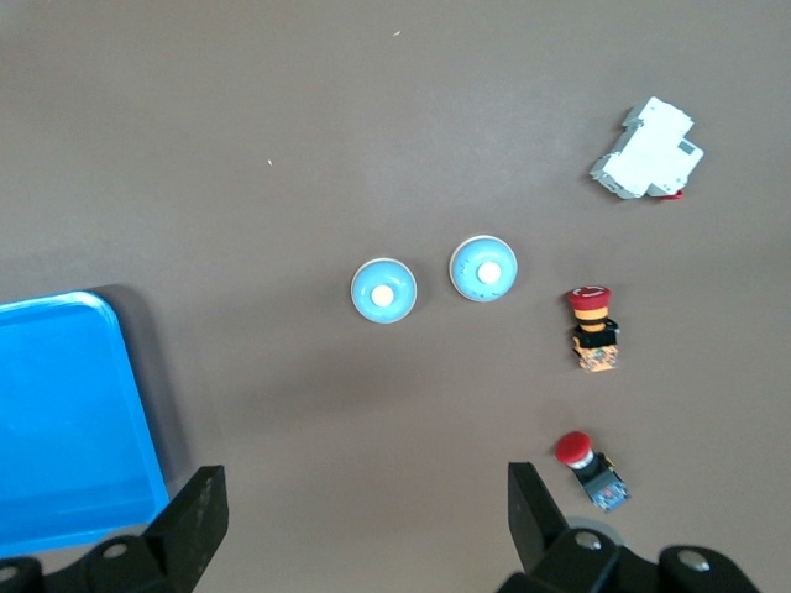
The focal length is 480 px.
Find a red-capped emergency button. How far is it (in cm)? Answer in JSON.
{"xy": [588, 297], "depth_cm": 44.1}
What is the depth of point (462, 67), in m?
0.439
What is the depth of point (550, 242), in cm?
46.3
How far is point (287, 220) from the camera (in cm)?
46.9
